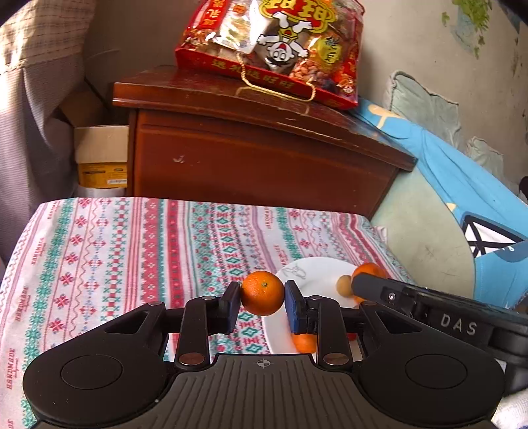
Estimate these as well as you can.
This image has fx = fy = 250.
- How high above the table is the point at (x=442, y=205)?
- about 0.13 m
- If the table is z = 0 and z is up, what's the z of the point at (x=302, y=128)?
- about 0.14 m
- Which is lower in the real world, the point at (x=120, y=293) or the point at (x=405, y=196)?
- the point at (x=120, y=293)
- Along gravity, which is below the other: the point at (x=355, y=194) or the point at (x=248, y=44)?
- the point at (x=355, y=194)
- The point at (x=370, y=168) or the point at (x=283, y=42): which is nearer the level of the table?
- the point at (x=370, y=168)
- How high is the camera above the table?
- about 0.22 m
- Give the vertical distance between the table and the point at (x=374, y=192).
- about 0.06 m
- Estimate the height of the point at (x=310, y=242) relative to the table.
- about 0.00 m
